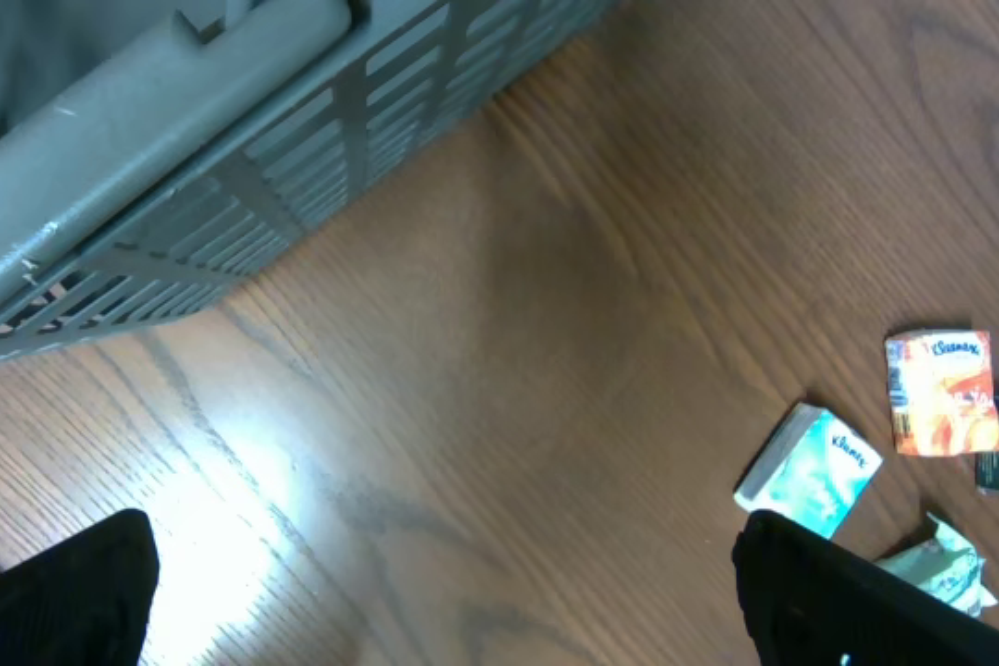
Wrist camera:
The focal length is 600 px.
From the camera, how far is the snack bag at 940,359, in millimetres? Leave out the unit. 353
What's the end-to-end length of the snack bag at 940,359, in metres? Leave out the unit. 0.073
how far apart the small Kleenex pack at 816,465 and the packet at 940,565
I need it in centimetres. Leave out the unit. 10.3
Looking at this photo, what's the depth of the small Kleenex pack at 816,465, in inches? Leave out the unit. 13.6
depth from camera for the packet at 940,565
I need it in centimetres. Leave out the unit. 35.6
